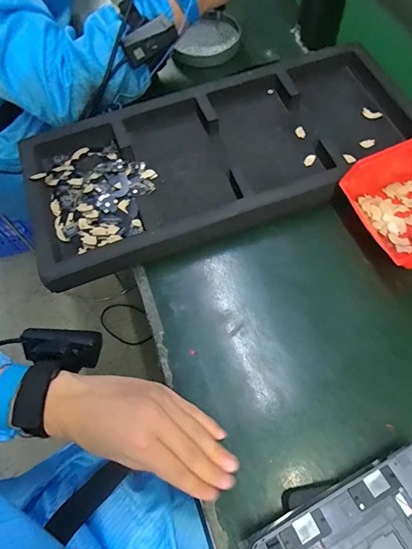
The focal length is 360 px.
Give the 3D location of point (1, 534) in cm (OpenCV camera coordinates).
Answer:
(-14.1, 17.9, 24.7)

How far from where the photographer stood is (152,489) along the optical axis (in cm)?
39.1

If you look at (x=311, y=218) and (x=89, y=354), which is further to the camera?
(x=311, y=218)

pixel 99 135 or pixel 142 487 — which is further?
pixel 99 135

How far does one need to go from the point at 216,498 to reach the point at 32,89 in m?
0.524

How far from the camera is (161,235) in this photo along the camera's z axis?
402 mm

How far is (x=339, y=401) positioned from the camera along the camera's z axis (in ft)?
1.116

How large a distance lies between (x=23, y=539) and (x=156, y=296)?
236 mm

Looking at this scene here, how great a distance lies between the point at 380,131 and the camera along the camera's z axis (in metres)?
0.464

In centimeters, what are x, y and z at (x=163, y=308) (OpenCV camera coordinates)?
(-4.6, 3.8, 39.9)

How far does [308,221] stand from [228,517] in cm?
31.6

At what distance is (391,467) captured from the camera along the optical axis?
281 millimetres

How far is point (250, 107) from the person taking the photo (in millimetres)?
510

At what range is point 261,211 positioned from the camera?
16.19 inches

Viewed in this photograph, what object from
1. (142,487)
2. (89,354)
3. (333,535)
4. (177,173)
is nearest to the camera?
(333,535)

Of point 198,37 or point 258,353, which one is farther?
point 198,37

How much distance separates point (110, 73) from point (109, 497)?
51.5cm

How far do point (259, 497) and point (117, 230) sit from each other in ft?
1.049

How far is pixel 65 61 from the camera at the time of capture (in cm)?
48.1

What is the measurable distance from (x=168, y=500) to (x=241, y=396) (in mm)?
150

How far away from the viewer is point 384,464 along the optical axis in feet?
0.929

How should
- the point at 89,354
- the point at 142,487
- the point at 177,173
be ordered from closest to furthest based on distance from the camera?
the point at 89,354 < the point at 142,487 < the point at 177,173

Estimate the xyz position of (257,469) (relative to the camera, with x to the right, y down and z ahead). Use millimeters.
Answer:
(47, 178, 315)
